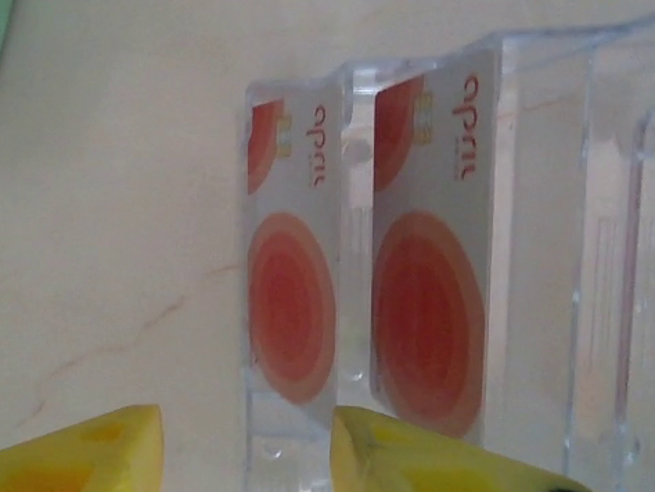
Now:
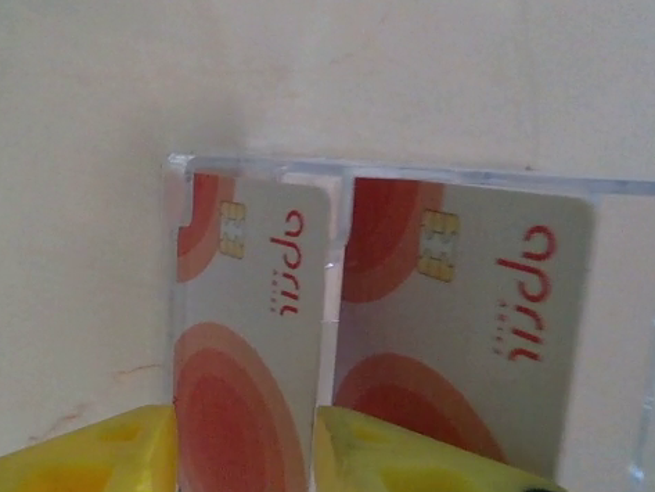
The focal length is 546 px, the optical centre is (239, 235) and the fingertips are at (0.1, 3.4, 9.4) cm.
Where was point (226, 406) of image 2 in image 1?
[285, 274]
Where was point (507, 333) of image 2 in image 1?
[459, 160]
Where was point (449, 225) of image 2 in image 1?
[427, 101]
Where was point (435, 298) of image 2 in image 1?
[424, 157]
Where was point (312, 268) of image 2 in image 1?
[332, 142]
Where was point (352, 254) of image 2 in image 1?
[378, 148]
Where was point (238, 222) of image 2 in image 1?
[287, 130]
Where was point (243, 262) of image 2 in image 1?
[290, 158]
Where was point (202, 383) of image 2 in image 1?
[270, 263]
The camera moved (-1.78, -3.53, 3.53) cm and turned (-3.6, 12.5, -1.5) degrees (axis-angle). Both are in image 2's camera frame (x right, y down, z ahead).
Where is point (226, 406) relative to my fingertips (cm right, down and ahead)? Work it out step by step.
In image 1: (285, 274)
Lens distortion: small
Without the rotation = (285, 274) rotated by (3.6, -12.5, 1.5) degrees = (165, 239)
Shift in y = 239 - 406 = -167 px
Pixels from centre = 239 - 235 = 4 px
Depth = (focal length * move down - pixels from centre * move ahead) / shift = (546 * (-3.53) - 4 * 3.53) / (-167) = (-1927.38 - 14.12) / (-167) = -1941.5 / (-167) = 11.6 cm
Right of the camera = (x - centre x) * depth / focal length = (226 - 239) * 11.6 / 546 = -0.3 cm
Down from the camera = (y - centre y) * depth / focal length = (406 - 235) * 11.6 / 546 = 3.6 cm
Offset = (right, down, depth) - fingertips = (-0.3, 3.6, 11.6) - (0.1, 3.4, 9.4) = (-0.4, 0.2, 2.2) cm
Between the fingers? no
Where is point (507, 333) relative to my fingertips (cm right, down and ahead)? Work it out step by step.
In image 1: (459, 160)
Lens distortion: small
Without the rotation = (459, 160) rotated by (3.6, -12.5, 1.5) degrees = (333, 134)
Shift in y = 134 - 333 = -199 px
Pixels from centre = 134 - 235 = -101 px
Depth = (focal length * move down - pixels from centre * move ahead) / shift = (546 * (-3.53) - (-101) * 3.53) / (-199) = (-1927.38 - (-356.53)) / (-199) = -1570.85 / (-199) = 7.9 cm
Right of the camera = (x - centre x) * depth / focal length = (507 - 239) * 7.9 / 546 = 3.9 cm
Down from the camera = (y - centre y) * depth / focal length = (333 - 235) * 7.9 / 546 = 1.4 cm
Offset = (right, down, depth) - fingertips = (3.9, 1.4, 7.9) - (0.1, 3.4, 9.4) = (3.8, -2.0, -1.5) cm
Between the fingers? no
